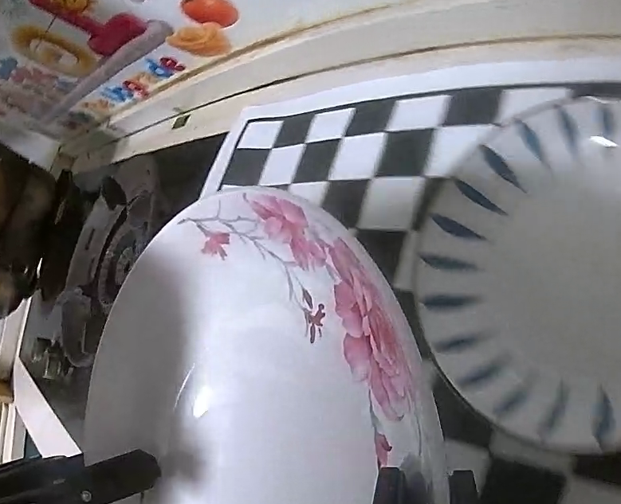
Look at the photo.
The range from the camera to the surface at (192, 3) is 0.44 metres.
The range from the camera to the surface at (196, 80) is 0.57 metres.
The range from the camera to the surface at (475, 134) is 0.31 metres.
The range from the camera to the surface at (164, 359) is 0.19 metres.
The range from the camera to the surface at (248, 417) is 0.16 metres.
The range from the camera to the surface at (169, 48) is 0.54 metres.
